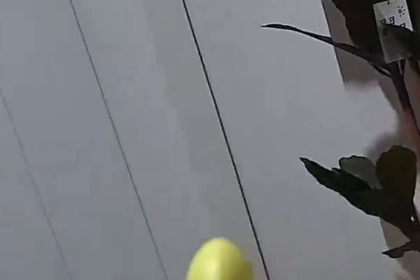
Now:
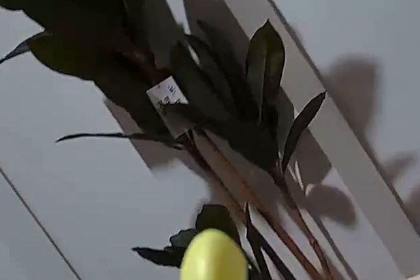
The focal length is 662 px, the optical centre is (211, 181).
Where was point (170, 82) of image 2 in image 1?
[401, 2]
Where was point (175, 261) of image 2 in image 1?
[339, 188]
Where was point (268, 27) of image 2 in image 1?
out of view
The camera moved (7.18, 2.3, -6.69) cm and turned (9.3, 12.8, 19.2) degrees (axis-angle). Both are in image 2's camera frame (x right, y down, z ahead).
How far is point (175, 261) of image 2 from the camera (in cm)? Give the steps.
Same point in image 1: (339, 188)
Lens distortion: small
Corrected for the turn = (339, 188) rotated by (-9.3, -12.8, -19.2) degrees = (206, 276)
Shift in x = 206 - 175 = 31 px
Pixels from centre = 206 - 211 = -5 px
Depth = (focal length * move right - pixels from centre * move ahead) / shift = (662 * 7.18 - (-5) * (-6.69)) / 31 = (4753.16 - 33.45) / 31 = 4719.71 / 31 = 152.2 cm
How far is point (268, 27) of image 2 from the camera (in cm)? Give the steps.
Same point in image 1: out of view, so can't triangulate
Estimated depth ~ 139.6 cm
